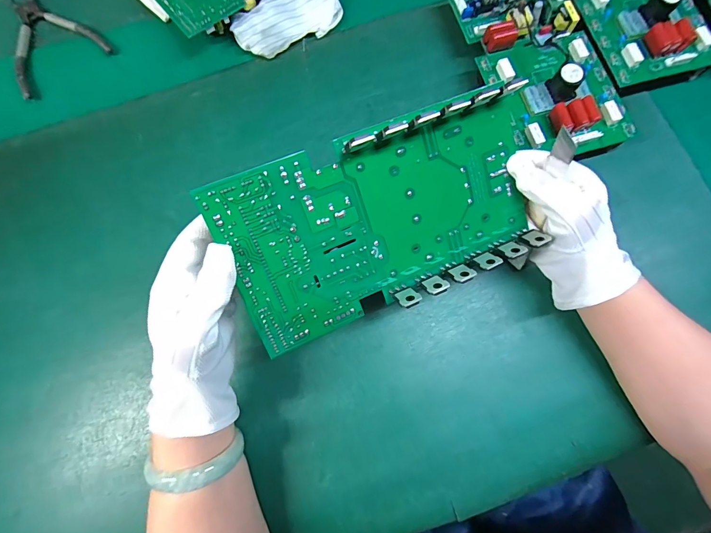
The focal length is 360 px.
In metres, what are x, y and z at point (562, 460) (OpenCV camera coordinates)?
(0.186, 0.175, 0.324)

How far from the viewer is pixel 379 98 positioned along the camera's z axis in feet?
1.340

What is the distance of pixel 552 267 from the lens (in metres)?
0.309

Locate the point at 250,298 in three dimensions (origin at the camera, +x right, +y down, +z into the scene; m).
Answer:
(-0.071, 0.022, 0.242)

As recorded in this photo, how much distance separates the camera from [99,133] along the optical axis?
0.395 metres

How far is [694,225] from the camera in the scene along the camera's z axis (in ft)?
1.220

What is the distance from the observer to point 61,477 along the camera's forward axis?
1.030 feet

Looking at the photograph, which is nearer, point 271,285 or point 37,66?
point 271,285

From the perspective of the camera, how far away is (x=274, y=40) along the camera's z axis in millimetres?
407

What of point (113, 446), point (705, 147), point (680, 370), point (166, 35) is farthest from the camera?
point (166, 35)

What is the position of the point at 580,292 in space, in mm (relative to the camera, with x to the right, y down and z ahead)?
(180, 21, 290)

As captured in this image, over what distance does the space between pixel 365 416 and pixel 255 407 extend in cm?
10.3

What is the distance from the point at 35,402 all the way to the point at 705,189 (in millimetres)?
695

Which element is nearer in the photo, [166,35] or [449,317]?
[449,317]

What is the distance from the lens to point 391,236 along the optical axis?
264 millimetres

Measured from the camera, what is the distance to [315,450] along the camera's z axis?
1.065 feet

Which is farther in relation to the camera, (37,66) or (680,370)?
(37,66)

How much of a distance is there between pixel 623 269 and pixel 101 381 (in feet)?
1.522

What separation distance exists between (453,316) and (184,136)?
344 mm

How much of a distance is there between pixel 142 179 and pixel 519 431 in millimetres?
454

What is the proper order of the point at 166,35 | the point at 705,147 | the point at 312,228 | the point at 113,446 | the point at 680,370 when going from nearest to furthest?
the point at 312,228 < the point at 680,370 < the point at 113,446 < the point at 705,147 < the point at 166,35

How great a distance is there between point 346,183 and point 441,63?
0.874 ft

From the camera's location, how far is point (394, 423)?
0.331 metres
